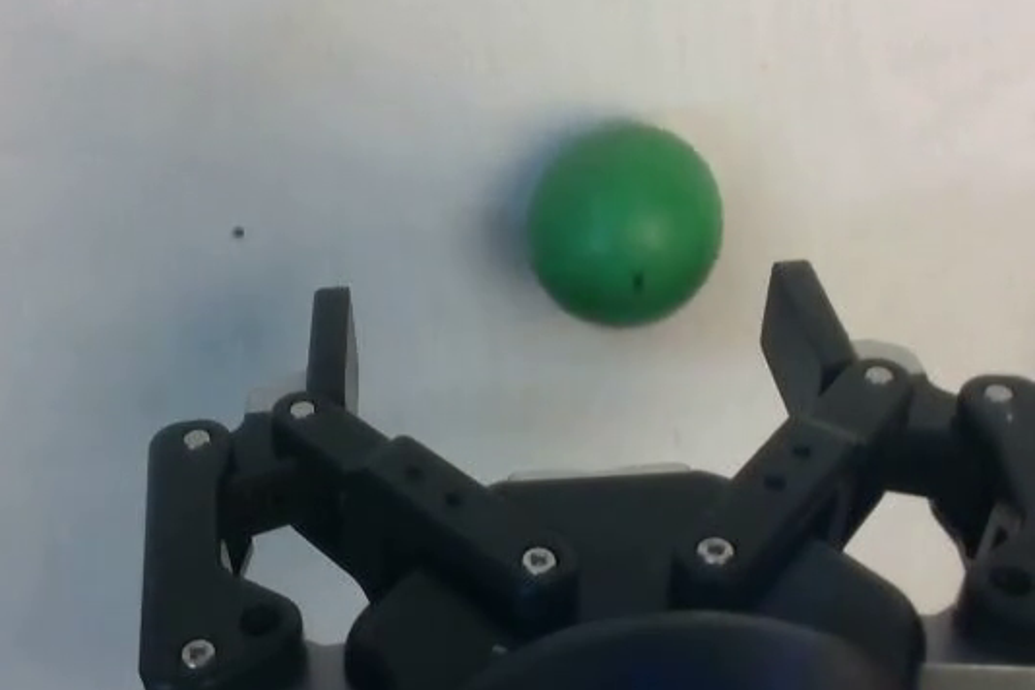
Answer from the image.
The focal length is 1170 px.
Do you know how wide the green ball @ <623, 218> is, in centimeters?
4.1
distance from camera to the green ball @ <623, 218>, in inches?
9.6
